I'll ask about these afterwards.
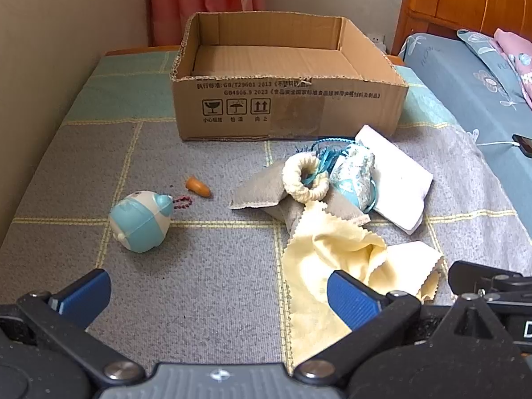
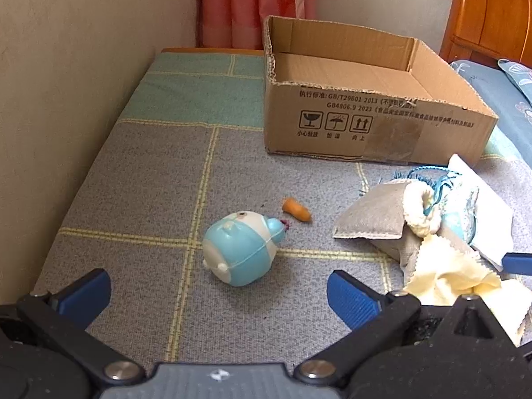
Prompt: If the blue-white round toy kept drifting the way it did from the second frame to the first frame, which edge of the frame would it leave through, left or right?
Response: Left.

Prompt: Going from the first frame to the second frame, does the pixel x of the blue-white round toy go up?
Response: Yes.

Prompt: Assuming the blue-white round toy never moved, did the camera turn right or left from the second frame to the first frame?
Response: Right.

